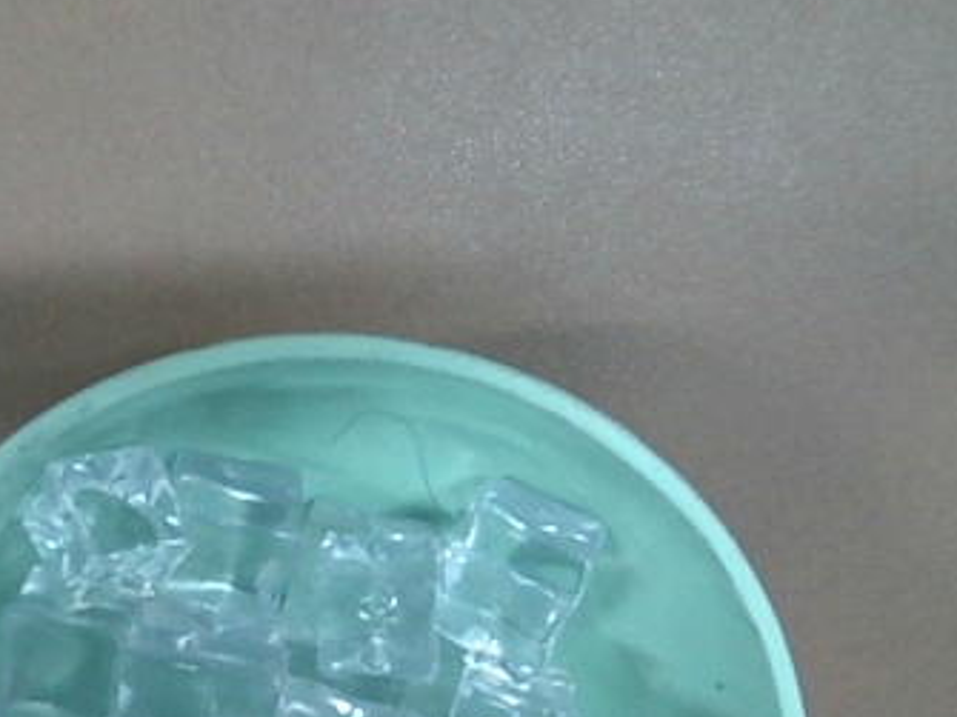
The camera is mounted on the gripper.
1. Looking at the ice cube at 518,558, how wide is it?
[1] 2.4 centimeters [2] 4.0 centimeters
1
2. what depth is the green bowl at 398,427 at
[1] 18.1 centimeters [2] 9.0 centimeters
1
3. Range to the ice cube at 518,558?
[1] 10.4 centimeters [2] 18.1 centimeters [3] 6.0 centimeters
2
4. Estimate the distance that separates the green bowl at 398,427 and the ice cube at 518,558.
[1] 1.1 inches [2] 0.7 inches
1
